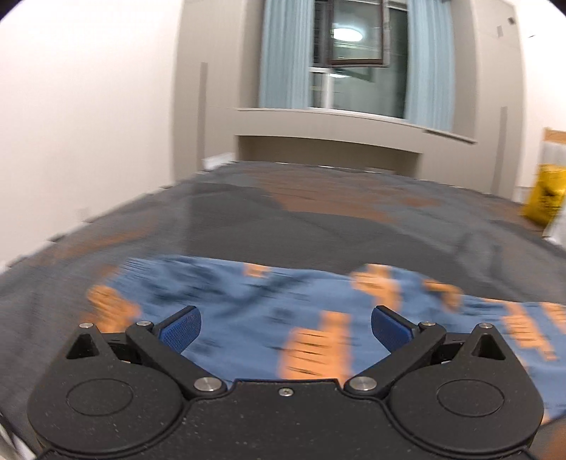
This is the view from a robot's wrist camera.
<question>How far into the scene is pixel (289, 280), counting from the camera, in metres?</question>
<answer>Depth: 0.245 metres.</answer>
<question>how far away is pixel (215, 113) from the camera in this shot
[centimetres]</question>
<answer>Around 170.1 centimetres.</answer>
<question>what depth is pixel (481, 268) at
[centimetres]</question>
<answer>It's 35.5 centimetres away.</answer>
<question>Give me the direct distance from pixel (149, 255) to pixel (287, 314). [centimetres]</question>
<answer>The distance is about 23.3 centimetres.</answer>
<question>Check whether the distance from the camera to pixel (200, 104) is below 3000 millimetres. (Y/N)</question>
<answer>Y.</answer>
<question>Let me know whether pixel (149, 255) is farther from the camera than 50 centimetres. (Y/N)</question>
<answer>N.</answer>
